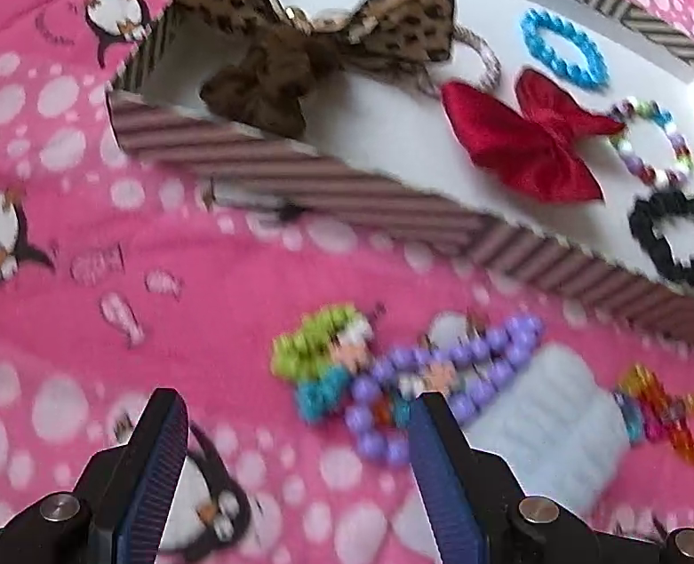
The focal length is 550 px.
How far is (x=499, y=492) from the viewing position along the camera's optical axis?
8.5cm

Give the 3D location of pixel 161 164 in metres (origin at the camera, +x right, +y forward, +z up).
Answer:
(-0.077, 0.216, 0.049)

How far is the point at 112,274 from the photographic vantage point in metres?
0.191

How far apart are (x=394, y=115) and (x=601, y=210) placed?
115mm

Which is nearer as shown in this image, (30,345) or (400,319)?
(30,345)

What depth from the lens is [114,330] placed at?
18.1 cm

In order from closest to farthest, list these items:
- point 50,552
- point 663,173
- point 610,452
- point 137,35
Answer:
point 50,552 < point 610,452 < point 137,35 < point 663,173

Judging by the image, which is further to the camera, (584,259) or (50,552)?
(584,259)

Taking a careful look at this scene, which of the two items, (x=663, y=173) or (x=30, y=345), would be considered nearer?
(x=30, y=345)

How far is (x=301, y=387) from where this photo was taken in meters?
0.179

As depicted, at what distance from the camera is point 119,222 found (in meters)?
0.200

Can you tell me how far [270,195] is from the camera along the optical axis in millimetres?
219

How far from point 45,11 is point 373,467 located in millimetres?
271

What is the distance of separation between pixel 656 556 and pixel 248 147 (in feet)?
0.573

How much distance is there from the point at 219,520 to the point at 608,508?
0.152 meters

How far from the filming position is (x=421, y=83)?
0.855 feet

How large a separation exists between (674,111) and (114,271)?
0.359 m

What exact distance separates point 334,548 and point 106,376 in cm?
9.7

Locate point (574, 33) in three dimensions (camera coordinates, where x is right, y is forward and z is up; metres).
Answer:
(0.155, 0.317, 0.164)

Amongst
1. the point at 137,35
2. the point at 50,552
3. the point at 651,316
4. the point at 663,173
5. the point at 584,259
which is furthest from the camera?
the point at 663,173

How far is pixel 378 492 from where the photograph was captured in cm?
17.7

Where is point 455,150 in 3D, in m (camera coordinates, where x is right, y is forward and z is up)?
(0.052, 0.250, 0.062)

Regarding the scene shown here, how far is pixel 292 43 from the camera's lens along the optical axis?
21.1 centimetres
